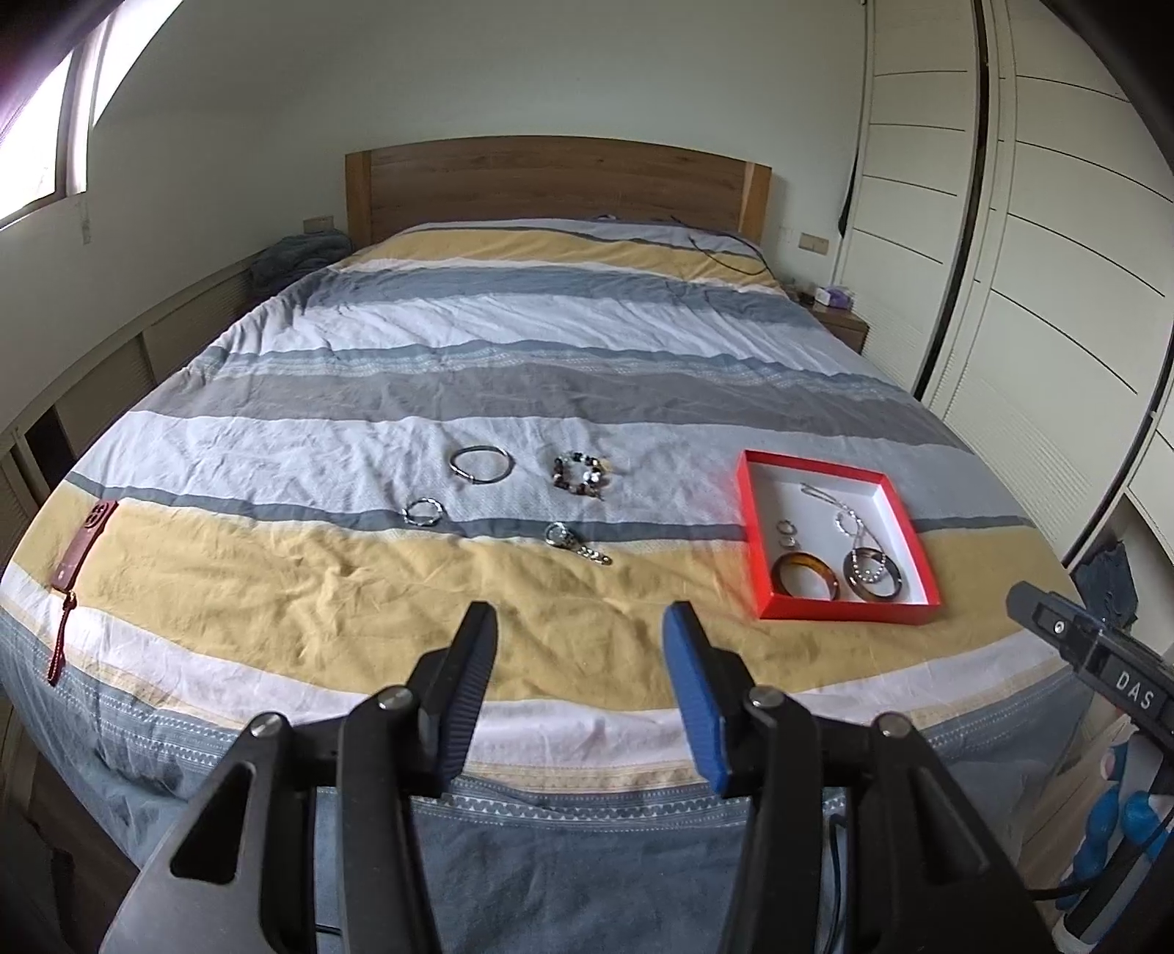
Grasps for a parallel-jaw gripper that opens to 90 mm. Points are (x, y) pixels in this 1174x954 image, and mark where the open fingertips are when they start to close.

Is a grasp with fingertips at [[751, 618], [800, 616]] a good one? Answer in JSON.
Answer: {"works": false, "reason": "finger_hits_object"}

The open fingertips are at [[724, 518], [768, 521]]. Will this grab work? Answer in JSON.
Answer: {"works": true}

